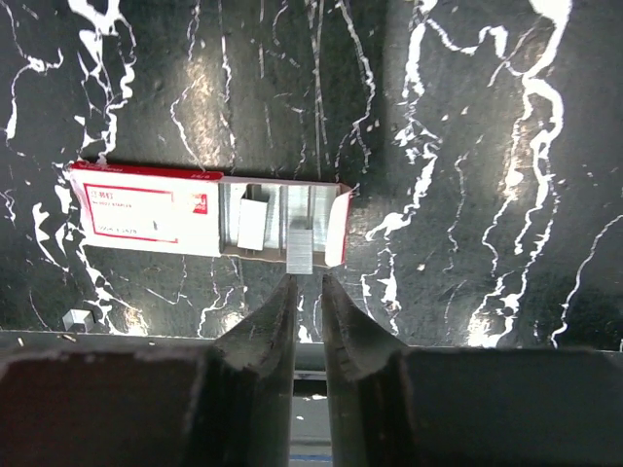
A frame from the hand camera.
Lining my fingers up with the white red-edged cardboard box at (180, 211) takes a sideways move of 60 millimetres to the left.
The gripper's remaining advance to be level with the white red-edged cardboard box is 40 millimetres.
